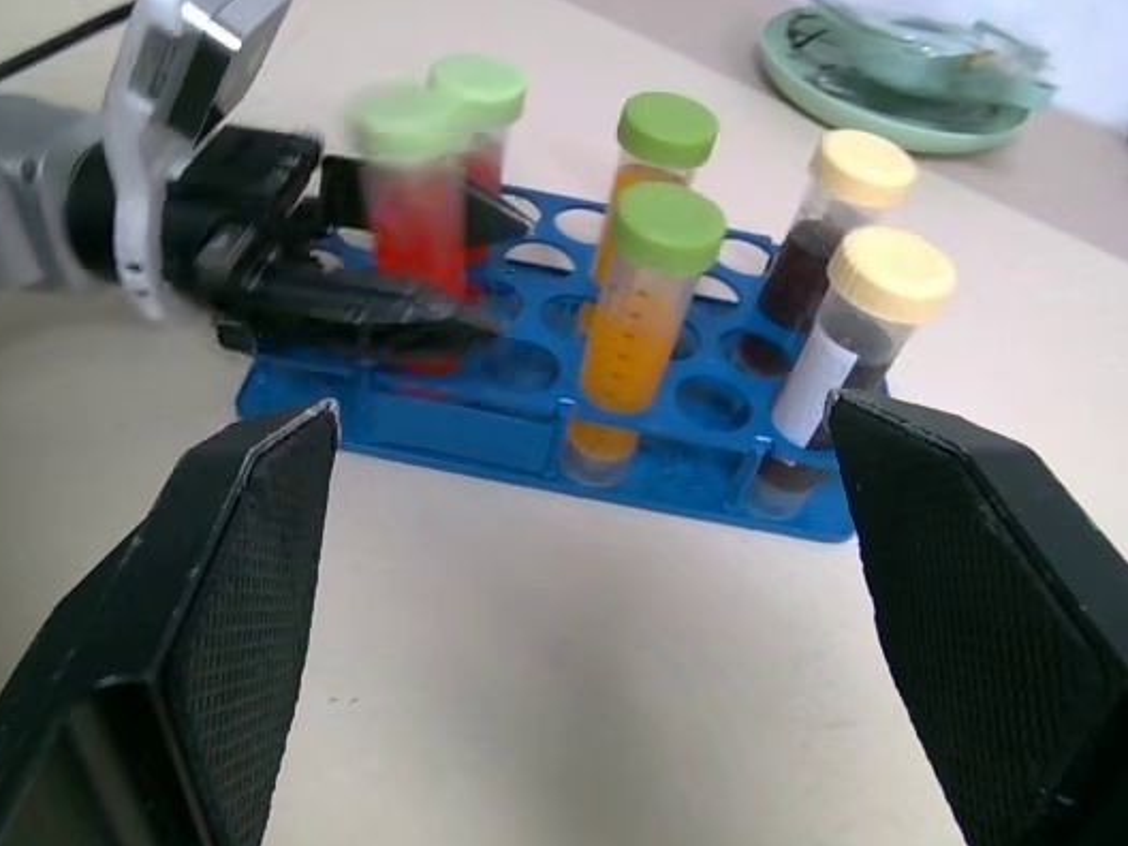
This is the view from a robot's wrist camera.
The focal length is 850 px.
Does the light green cap @ column 488, row 88 need to move down or up in the image so that it reaches the pale yellow cap @ column 887, row 274?
=> down
Is the pale yellow cap @ column 887, row 274 narrow enough to fit between gripper fingers opened all the way to 50 millimetres?
=> yes
Which direction in the image, down or up, should the pale yellow cap @ column 887, row 274 be moved toward the blue rack @ column 488, row 419?
=> down
